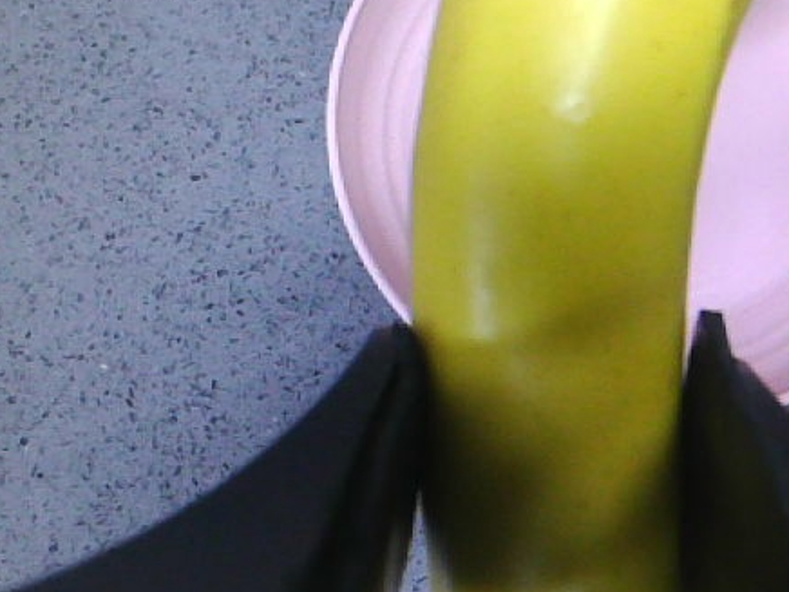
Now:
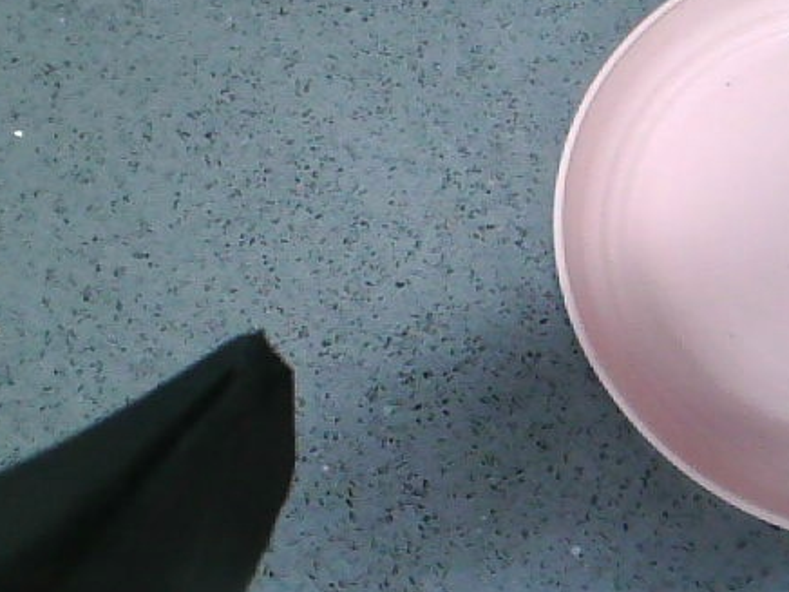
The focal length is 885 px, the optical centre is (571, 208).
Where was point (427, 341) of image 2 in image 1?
[223, 238]
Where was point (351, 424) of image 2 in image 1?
[135, 321]
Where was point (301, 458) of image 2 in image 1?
[77, 356]
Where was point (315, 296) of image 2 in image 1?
[98, 185]
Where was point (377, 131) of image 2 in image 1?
[176, 11]
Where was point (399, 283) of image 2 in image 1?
[194, 175]
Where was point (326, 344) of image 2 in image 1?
[110, 237]
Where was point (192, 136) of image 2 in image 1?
out of view
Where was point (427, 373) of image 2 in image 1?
[222, 272]
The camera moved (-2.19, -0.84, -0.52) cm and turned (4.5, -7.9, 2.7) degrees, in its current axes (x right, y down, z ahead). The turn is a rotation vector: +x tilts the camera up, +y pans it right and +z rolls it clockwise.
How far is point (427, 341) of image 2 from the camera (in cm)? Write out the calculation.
In image 1: (223, 238)
Lens distortion: small
With the camera's turn undone = (223, 238) rotated by (-4.5, 7.9, -2.7) degrees = (359, 318)
Shift in x = 359 - 427 = -68 px
Pixels from centre = 359 - 571 = -212 px
Depth = (focal length * move right - pixels from centre * move ahead) / shift = (885 * (-2.19) - (-212) * (-0.52)) / (-68) = (-1938.15 - 110.24) / (-68) = -2048.39 / (-68) = 30.1 cm
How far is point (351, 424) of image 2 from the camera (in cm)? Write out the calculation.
In image 1: (135, 321)
Lens distortion: small
With the camera's turn undone = (135, 321) rotated by (-4.5, 7.9, -2.7) degrees = (280, 401)
Shift in x = 280 - 351 = -71 px
Pixels from centre = 280 - 571 = -291 px
Depth = (focal length * move right - pixels from centre * move ahead) / shift = (885 * (-2.19) - (-291) * (-0.52)) / (-71) = (-1938.15 - 151.32) / (-71) = -2089.47 / (-71) = 29.4 cm
